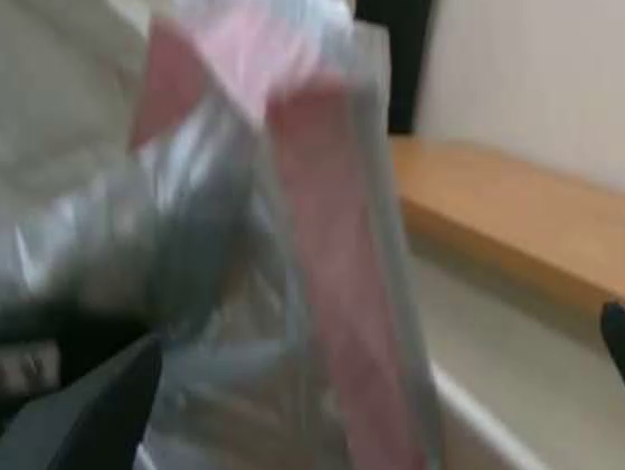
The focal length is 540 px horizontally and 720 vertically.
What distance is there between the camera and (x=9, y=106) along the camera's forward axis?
1.232 feet

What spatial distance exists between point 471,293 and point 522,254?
0.174 ft

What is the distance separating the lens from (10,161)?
38.4 cm

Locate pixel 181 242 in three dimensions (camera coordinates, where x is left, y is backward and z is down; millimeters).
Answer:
(42, -177, 2)

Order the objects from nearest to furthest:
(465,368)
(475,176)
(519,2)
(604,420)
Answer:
(604,420) → (465,368) → (475,176) → (519,2)

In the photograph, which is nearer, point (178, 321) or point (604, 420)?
point (178, 321)

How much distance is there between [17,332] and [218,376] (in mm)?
59

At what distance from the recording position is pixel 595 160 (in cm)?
59.9

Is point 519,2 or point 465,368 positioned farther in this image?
point 519,2

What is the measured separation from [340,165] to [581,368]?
0.232 m

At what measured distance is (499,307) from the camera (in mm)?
337

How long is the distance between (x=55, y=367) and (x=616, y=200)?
517mm

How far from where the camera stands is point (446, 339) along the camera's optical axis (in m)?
0.370

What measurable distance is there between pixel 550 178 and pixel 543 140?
0.277ft

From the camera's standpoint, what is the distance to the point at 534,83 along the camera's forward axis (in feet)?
2.130

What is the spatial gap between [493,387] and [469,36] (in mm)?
463

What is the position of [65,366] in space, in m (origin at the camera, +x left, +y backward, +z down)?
(0.076, -0.169, 0.030)

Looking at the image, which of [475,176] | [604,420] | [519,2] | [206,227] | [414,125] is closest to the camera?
[206,227]

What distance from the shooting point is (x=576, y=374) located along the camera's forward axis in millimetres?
302

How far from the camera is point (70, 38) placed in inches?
14.88

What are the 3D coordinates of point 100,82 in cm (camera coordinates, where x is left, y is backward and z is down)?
(14.9, -39.6, -8.0)

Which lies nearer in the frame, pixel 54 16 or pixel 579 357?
pixel 579 357

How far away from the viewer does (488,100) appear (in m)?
0.696
